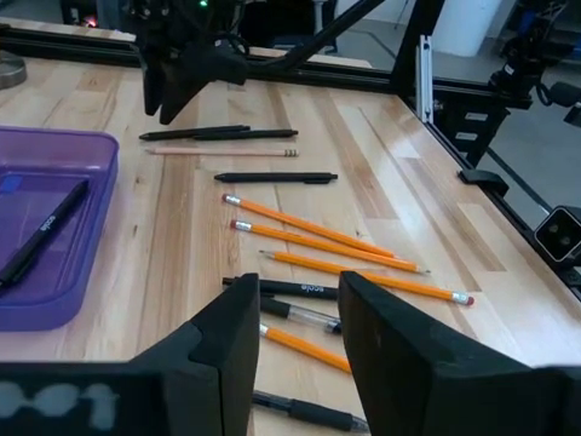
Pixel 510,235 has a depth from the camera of 45 cm.
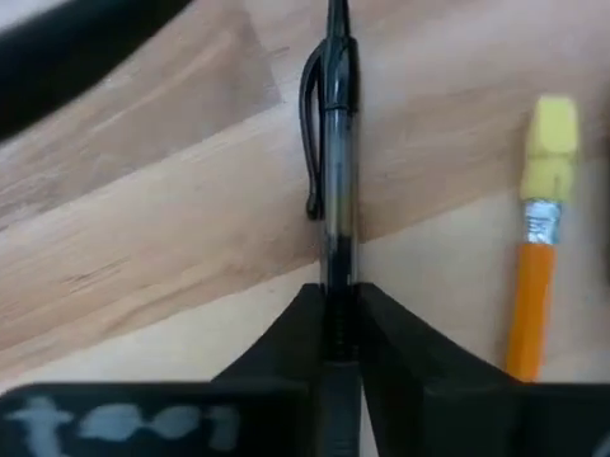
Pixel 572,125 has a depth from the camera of 9 cm.
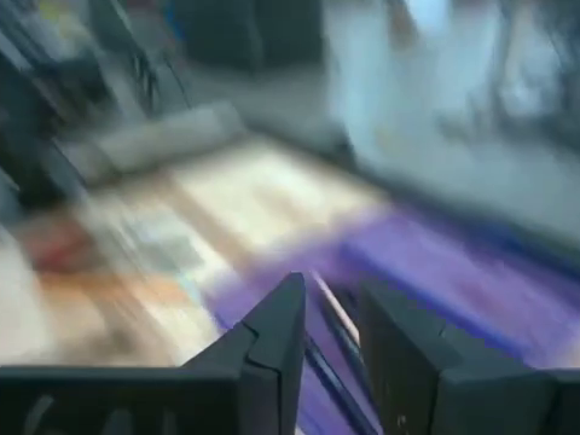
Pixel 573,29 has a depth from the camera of 229 cm.
